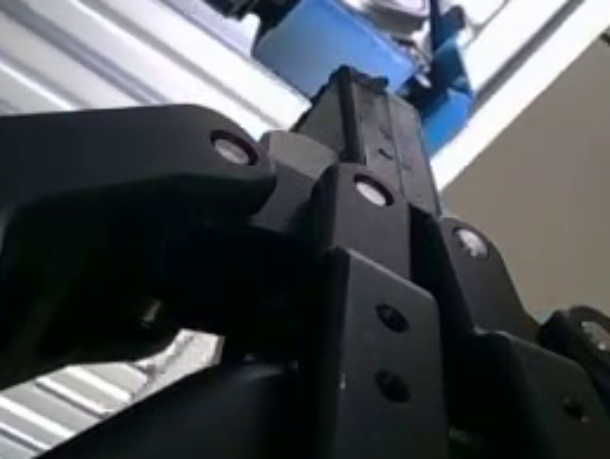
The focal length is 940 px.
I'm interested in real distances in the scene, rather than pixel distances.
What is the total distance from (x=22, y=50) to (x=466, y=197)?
1.09 m

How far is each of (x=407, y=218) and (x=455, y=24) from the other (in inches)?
3.74

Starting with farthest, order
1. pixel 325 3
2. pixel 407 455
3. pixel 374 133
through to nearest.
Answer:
pixel 325 3, pixel 374 133, pixel 407 455

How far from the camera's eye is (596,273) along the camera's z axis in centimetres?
147.6

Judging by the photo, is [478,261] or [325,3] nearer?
[478,261]

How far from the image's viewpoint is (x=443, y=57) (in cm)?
19.2

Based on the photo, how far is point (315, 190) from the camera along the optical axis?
4.78 inches

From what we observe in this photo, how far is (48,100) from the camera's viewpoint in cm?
37.5

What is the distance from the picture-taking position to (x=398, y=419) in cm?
8.2

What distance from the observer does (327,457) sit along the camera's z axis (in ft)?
0.24

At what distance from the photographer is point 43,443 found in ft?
1.59

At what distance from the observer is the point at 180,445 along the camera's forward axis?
8.0cm

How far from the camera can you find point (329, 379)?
8.3 centimetres

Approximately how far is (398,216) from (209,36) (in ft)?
0.83

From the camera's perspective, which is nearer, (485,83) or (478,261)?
(478,261)

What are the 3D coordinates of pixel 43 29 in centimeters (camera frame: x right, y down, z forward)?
(-10.0, -7.7, 35.6)

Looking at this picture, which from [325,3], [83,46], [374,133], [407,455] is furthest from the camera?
[83,46]

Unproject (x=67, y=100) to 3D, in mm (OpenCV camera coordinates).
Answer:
(-95, -52, 375)

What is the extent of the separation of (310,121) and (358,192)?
0.04 meters

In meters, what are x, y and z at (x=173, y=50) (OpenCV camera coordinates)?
(-0.050, -0.069, 0.360)

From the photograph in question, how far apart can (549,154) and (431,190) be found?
4.120ft

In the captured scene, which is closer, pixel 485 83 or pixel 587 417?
pixel 587 417

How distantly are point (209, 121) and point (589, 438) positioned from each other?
0.06 m
